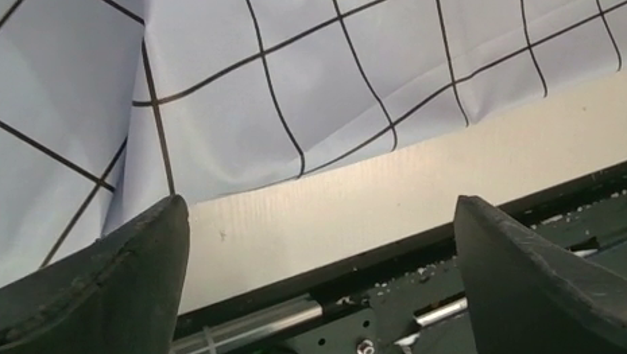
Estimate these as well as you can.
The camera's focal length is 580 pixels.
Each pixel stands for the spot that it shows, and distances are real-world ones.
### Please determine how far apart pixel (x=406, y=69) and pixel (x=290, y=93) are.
About 115 millimeters

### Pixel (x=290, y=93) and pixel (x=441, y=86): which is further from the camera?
Pixel (x=441, y=86)

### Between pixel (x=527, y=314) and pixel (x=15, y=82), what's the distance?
About 293 millimeters

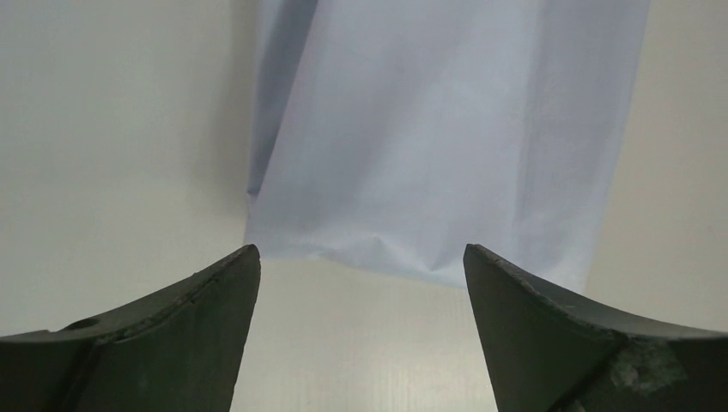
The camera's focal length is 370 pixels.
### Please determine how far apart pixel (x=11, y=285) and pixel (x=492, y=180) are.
About 317 millimeters

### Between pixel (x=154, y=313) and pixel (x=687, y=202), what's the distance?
About 367 millimeters

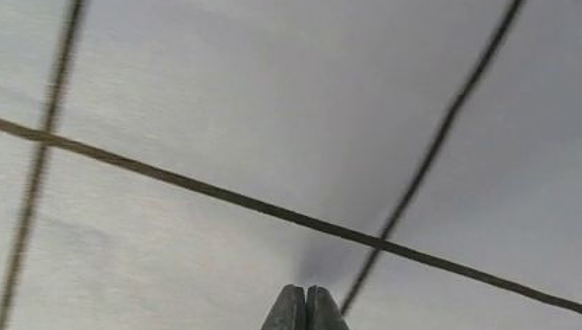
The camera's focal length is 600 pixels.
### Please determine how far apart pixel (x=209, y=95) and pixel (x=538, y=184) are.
About 83 millimeters

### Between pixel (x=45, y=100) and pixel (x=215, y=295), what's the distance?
About 62 millimeters

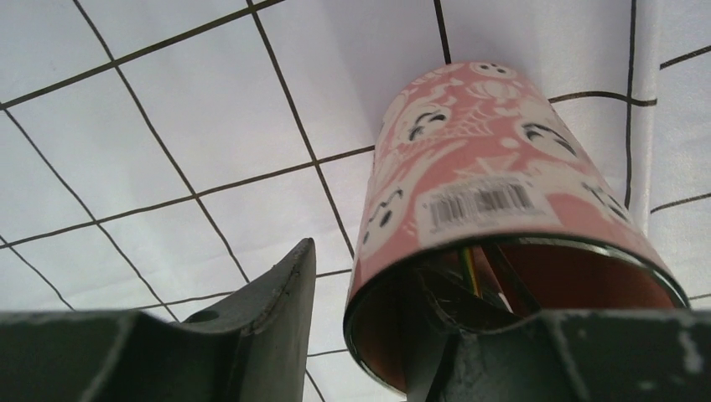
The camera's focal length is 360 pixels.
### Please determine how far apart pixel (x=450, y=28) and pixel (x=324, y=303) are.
About 200 millimeters

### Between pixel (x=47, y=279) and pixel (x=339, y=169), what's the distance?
About 261 millimeters

